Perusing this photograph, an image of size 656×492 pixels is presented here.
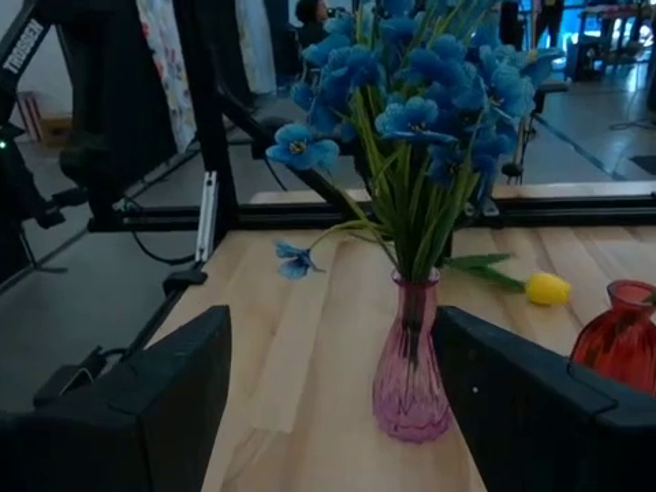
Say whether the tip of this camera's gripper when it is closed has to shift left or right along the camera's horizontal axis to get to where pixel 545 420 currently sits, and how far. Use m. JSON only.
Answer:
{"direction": "right", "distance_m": 0.031}

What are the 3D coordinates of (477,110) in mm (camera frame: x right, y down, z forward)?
(71, -65, 216)

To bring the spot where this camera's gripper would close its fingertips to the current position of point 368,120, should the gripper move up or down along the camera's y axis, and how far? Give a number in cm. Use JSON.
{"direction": "up", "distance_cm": 8.9}

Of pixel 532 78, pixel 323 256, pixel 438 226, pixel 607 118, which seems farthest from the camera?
pixel 607 118

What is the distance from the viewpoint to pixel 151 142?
3.634 metres

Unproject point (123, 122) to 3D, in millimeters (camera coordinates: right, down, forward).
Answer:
(-1584, -958, 3306)

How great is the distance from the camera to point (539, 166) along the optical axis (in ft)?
10.867

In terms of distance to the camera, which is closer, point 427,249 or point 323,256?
point 427,249

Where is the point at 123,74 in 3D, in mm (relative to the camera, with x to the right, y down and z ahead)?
(-1565, -1312, 3264)

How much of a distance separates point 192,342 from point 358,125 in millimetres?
197

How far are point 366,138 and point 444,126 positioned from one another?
47mm

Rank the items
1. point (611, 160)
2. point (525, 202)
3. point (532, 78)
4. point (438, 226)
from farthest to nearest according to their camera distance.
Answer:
1. point (611, 160)
2. point (525, 202)
3. point (438, 226)
4. point (532, 78)

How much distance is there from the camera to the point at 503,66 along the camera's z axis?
197 mm

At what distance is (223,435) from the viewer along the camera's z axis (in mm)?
380

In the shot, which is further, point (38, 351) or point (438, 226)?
point (38, 351)

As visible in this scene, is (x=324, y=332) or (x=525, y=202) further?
(x=525, y=202)

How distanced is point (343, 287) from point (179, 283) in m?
0.229

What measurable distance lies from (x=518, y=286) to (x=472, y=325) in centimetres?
49.5

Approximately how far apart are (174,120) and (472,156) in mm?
3974

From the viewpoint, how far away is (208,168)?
2.325 feet

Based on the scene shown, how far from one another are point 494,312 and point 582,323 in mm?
87

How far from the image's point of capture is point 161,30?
3.573m

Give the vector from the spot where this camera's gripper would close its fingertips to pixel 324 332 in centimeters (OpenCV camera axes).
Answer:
(-0.7, 7.8, 38.7)

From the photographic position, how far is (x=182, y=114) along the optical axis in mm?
3877

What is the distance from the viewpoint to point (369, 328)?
0.500m

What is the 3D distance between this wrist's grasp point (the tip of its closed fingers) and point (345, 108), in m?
0.164

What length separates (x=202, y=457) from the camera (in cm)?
8.4
